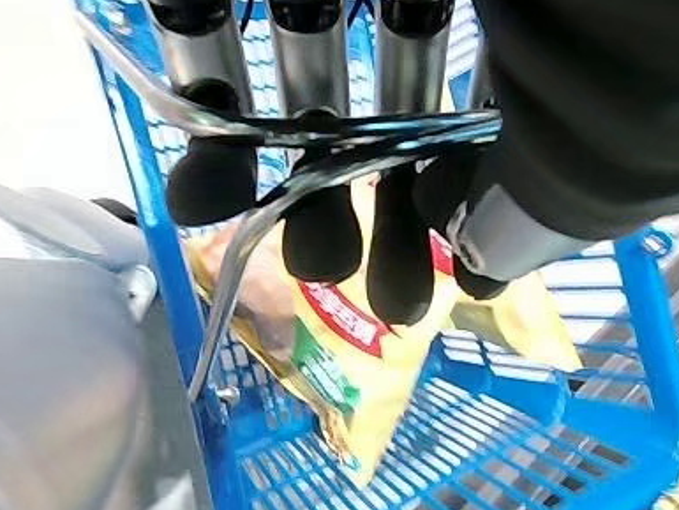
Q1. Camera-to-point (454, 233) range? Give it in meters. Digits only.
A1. 0.108

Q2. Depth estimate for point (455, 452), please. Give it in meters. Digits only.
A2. 0.369

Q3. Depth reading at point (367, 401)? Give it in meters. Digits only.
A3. 0.322

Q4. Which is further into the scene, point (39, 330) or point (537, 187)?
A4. point (39, 330)

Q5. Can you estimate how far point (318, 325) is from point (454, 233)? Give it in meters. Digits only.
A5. 0.219

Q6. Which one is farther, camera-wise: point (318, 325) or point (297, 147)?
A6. point (318, 325)

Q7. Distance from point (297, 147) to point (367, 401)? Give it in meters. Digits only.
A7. 0.232

